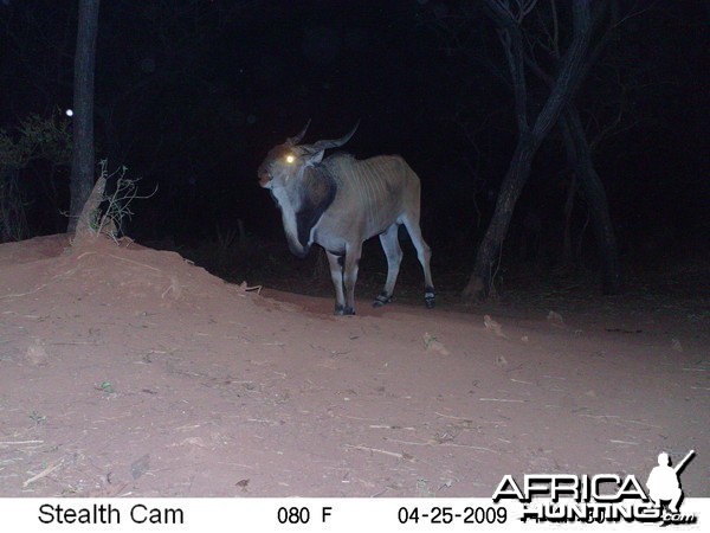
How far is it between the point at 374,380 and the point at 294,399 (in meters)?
0.95

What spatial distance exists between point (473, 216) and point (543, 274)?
10.7 meters

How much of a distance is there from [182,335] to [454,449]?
2.52 meters

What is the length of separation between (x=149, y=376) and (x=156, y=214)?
23343 millimetres

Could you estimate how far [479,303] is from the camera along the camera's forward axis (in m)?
13.4

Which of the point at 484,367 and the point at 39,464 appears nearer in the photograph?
the point at 39,464

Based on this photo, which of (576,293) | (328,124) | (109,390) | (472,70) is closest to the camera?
(109,390)

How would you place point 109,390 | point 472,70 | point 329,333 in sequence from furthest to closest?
point 472,70 > point 329,333 > point 109,390

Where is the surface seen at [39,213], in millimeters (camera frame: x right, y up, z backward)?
(-10459, 1746, -25625)

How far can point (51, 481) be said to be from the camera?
3.93m

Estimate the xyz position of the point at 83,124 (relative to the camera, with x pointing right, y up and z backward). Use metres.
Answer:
(-3.38, 1.76, -9.62)

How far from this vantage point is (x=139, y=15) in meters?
21.7

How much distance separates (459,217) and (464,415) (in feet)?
79.8

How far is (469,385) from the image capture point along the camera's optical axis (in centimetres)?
647

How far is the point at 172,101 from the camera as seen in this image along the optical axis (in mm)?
25047

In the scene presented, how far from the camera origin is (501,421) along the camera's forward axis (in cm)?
566

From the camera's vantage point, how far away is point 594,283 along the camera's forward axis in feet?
55.8

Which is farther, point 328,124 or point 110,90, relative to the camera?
point 328,124

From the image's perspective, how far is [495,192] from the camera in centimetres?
2853

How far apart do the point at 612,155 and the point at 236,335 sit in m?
21.4

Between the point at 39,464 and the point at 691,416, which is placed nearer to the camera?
the point at 39,464

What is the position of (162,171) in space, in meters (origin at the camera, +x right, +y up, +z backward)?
(-6.56, 3.25, -26.34)

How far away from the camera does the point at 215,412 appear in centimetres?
496
